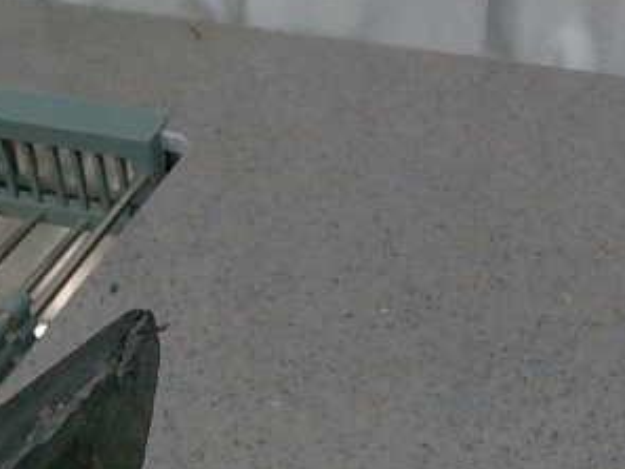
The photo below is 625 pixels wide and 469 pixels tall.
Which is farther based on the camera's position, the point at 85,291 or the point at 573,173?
the point at 573,173

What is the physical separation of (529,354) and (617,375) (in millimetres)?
43

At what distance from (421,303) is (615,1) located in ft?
1.072

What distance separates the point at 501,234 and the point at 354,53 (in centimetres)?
25.7

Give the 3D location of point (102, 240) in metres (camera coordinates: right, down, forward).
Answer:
(-0.136, 0.003, 0.573)

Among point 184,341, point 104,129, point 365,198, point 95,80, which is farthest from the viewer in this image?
point 95,80

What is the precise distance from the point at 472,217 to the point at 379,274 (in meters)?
0.077

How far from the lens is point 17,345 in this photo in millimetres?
470

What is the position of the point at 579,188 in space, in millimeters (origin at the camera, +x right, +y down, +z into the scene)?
(171, -29, 520)

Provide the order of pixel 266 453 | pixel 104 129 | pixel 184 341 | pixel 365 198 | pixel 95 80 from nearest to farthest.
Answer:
pixel 266 453 < pixel 184 341 < pixel 365 198 < pixel 104 129 < pixel 95 80

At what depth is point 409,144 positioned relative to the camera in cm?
56.6

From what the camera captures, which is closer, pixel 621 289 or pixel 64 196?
pixel 621 289

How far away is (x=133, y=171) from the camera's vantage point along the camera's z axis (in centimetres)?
59.2

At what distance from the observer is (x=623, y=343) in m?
0.409

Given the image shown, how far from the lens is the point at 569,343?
0.410 metres

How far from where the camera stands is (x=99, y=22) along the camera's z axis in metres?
0.737

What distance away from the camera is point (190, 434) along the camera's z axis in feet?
1.231

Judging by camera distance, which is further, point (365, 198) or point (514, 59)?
point (514, 59)

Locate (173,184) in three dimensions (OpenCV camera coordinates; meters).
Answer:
(-0.085, -0.032, 0.536)

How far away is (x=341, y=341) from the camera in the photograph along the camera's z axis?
1.368 ft

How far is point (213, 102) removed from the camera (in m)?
0.622

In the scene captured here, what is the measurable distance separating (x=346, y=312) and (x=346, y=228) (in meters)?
0.073

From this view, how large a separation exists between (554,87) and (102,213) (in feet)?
1.143
